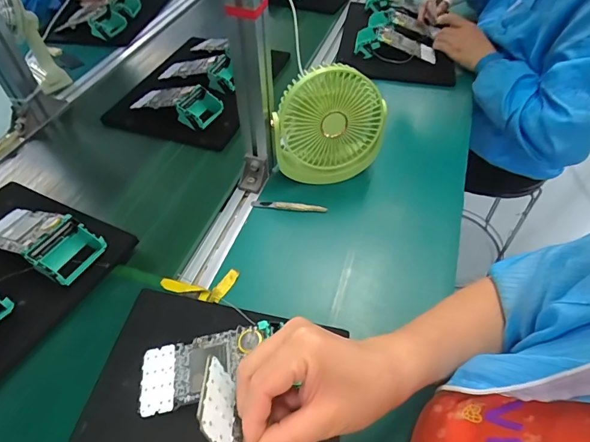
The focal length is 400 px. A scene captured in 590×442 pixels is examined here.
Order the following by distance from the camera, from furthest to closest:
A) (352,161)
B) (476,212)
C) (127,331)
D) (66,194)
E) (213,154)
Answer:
(476,212)
(66,194)
(213,154)
(352,161)
(127,331)

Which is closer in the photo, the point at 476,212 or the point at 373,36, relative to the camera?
the point at 373,36

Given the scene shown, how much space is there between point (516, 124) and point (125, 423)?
79.1 cm

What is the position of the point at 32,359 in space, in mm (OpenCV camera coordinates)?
(-302, 159, 460)

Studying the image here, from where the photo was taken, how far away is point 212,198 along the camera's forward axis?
68.8cm

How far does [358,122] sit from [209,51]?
44.0 cm

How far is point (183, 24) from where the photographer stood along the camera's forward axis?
118.3cm

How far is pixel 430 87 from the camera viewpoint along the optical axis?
83.8cm

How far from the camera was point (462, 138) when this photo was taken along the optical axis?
98.0cm

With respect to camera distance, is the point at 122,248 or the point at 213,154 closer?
the point at 122,248

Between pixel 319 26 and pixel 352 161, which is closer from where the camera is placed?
pixel 352 161

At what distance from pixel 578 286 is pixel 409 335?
12.4cm

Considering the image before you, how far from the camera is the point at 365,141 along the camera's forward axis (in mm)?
613

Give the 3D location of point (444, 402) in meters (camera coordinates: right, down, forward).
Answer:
(0.117, 0.142, 0.314)

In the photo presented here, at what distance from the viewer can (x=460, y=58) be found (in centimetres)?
82.8

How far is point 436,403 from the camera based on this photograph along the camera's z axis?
0.320 meters

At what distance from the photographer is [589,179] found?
1057 millimetres

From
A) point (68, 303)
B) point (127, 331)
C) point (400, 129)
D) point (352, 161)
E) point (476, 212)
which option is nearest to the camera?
point (127, 331)

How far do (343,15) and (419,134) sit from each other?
362 millimetres

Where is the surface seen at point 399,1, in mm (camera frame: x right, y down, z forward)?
(257, -540, 984)

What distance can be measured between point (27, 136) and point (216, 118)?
354 mm

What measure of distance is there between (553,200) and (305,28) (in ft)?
2.752

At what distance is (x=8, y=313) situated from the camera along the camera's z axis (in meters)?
0.451
